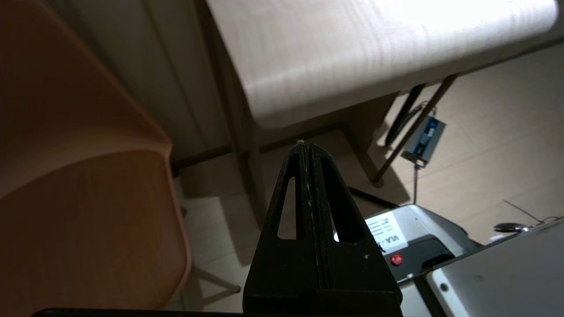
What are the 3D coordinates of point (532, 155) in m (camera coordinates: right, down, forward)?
(0.991, -0.035, 1.128)

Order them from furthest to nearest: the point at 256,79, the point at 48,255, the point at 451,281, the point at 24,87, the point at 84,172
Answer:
the point at 84,172
the point at 48,255
the point at 24,87
the point at 451,281
the point at 256,79

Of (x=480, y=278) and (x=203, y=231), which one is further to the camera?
(x=203, y=231)

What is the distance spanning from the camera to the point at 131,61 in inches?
24.90

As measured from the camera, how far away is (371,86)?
0.360 metres

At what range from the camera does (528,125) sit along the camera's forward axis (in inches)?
46.74

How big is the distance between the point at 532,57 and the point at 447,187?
2.775ft

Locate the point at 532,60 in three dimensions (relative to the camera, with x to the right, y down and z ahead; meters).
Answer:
(1.165, -0.485, 1.324)

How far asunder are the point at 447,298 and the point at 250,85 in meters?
0.383

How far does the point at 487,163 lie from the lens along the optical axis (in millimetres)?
1121

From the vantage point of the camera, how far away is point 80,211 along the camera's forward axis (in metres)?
0.564

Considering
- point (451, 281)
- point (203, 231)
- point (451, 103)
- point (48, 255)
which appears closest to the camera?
point (451, 281)

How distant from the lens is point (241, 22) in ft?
1.207

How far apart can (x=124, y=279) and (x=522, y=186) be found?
132.4 cm

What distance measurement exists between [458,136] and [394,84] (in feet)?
3.258

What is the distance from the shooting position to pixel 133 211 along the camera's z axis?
562 mm

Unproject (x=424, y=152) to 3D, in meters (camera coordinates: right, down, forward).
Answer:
(0.556, -0.045, 1.117)

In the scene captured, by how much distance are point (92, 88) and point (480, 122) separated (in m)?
1.366

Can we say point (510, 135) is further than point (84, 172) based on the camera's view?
Yes

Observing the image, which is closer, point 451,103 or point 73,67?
point 73,67

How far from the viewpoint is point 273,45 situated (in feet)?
1.154

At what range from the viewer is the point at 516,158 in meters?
1.125

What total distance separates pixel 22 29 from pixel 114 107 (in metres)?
0.171
